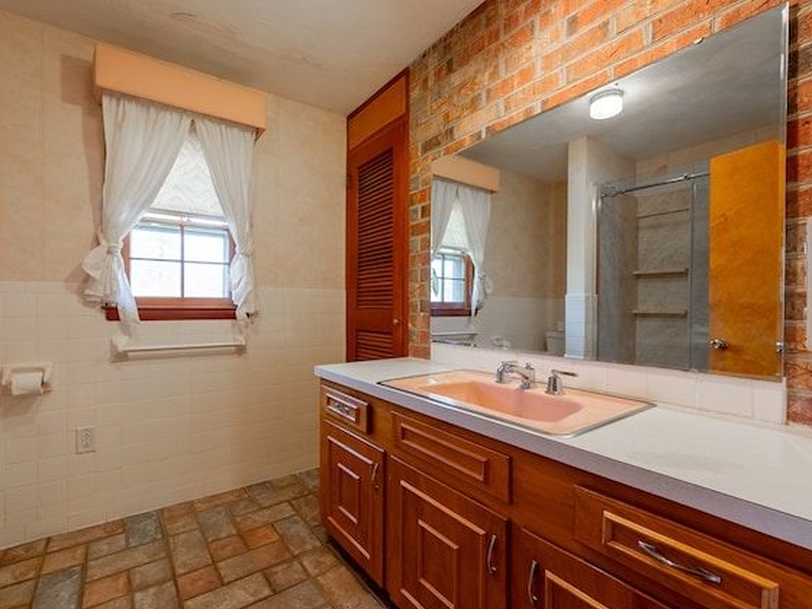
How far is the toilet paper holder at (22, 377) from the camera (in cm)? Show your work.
Edges: (0, 380), (51, 378)
Real size ≈ 23.8 cm
Size in pixels = sqrt((51 - 0)^2 + (380 - 378)^2) = 51 px
Focal length ≈ 380 px
Depth = focal length * real size / size in pixels = 380 * 23.8 / 51 = 177.3 cm
